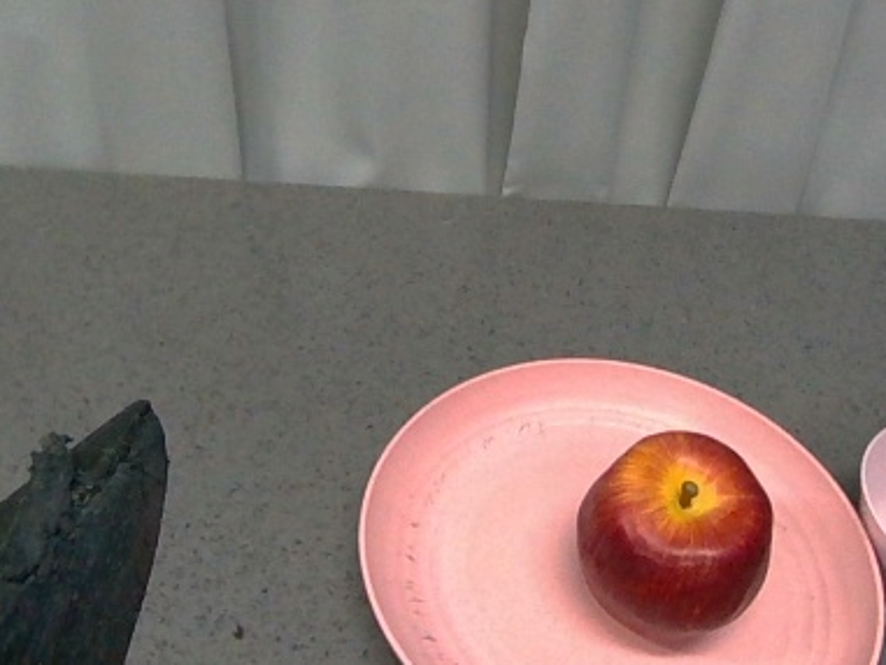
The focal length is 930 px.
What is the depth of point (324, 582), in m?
0.413
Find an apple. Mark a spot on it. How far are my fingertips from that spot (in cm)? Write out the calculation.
Where the fingertips would meet: pixel (549, 432), depth ~ 10.2 cm
Apple: pixel (677, 517), depth ~ 36.3 cm
Forward = object depth - fingertip depth = 36.3 - 10.2 = 26.1 cm
Right of the fingertips ~ 7.7 cm
Down from the fingertips ~ 8.1 cm
Distance = sqrt(forward**2 + right**2 + down**2) = sqrt(26.1**2 + 7.7**2 + 8.1**2) = 28.4 cm
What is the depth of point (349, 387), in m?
0.522
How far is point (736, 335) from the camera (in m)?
0.584
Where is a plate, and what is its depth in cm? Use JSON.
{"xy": [487, 610], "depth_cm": 40.0}
